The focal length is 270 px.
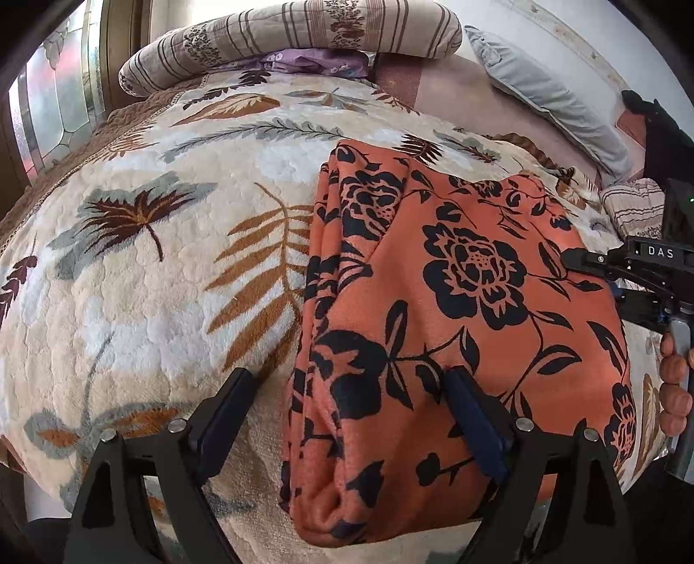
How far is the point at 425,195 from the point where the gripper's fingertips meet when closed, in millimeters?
114

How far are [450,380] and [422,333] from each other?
0.84 inches

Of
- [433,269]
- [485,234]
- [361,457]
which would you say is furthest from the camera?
[485,234]

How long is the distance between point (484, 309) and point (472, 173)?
30.1cm

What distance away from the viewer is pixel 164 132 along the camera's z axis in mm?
252

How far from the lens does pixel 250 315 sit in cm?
13.0

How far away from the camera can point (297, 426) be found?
0.086 meters

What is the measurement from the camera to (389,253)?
0.377 feet

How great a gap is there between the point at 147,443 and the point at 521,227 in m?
0.251

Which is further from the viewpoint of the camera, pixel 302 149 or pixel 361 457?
pixel 302 149

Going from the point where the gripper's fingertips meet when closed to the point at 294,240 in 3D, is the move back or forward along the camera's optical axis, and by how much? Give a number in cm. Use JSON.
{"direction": "forward", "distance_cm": 3.8}

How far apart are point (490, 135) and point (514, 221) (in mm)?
509

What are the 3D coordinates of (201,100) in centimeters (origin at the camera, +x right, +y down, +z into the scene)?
(-26.4, -36.1, 32.9)

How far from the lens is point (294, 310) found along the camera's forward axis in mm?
137

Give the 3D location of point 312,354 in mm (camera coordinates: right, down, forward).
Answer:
(-10, 18, 83)

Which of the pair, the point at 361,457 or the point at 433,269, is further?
the point at 433,269

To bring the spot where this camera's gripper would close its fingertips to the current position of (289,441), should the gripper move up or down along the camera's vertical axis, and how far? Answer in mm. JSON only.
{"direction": "down", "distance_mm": 23}

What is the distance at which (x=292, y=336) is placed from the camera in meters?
0.129

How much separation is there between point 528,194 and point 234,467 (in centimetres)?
30.4

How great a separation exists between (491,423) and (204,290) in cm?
14.7

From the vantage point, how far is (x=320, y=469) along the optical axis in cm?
6.6

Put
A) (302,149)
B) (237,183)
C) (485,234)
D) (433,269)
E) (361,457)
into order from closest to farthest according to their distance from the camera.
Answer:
(361,457)
(433,269)
(485,234)
(237,183)
(302,149)

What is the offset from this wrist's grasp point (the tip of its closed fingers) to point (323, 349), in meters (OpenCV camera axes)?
(-0.007, -0.019, -0.049)

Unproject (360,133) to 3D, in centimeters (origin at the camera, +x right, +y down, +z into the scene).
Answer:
(2.0, -22.5, 31.5)

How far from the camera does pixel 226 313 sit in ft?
0.422

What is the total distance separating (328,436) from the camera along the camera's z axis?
7.4 cm

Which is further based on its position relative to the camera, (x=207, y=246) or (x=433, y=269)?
(x=207, y=246)
